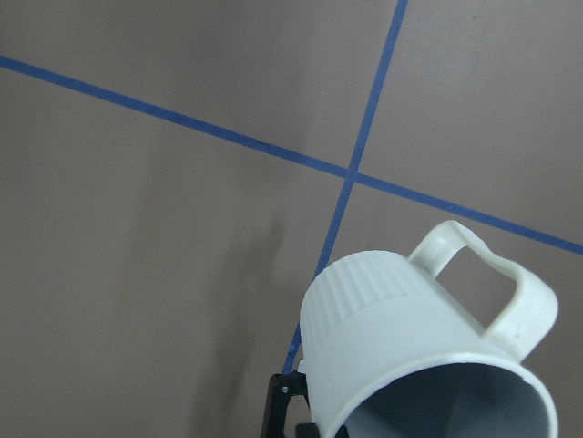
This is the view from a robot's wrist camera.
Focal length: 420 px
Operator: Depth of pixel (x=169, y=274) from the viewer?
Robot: about 420 mm
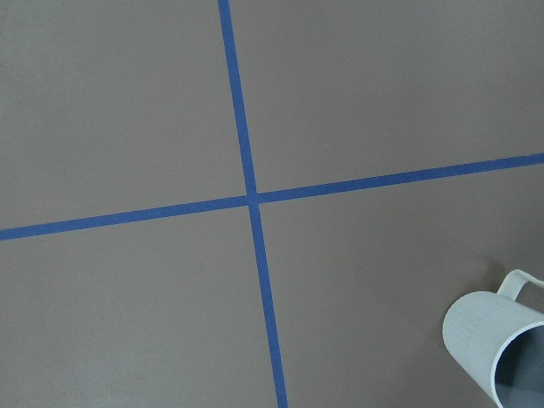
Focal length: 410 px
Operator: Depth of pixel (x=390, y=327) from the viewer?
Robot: about 393 mm
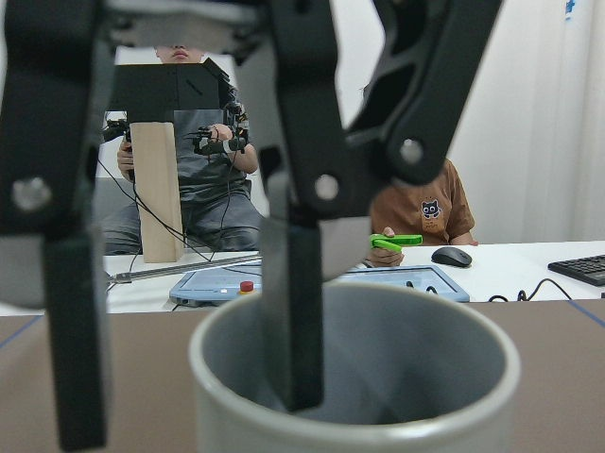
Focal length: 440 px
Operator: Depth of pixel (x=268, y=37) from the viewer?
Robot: about 91 mm
